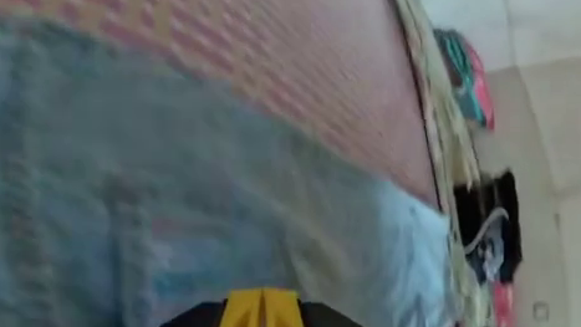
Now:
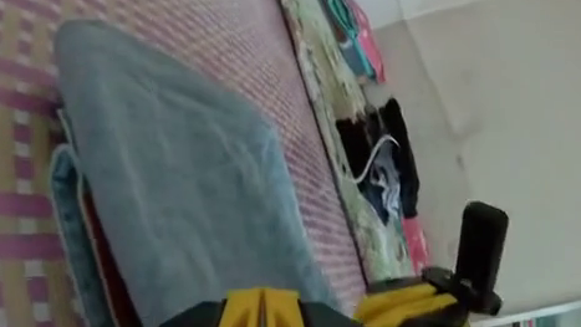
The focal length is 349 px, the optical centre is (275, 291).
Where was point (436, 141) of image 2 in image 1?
[536, 195]
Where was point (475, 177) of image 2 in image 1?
[570, 238]
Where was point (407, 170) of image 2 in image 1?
[512, 243]
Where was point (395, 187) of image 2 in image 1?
[498, 257]
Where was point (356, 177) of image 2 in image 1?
[465, 246]
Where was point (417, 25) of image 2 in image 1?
[529, 74]
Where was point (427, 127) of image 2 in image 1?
[532, 185]
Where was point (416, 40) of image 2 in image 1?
[527, 89]
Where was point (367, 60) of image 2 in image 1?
[479, 107]
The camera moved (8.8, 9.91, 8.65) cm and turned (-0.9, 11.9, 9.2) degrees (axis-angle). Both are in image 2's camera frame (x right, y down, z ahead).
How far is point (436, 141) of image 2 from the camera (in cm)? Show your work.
In image 1: (536, 195)
Lens distortion: too large to triangulate
Depth by eye ≈ 187.9 cm
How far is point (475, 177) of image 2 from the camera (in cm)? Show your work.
In image 1: (570, 238)
Lens distortion: too large to triangulate
Depth by eye ≈ 180.5 cm
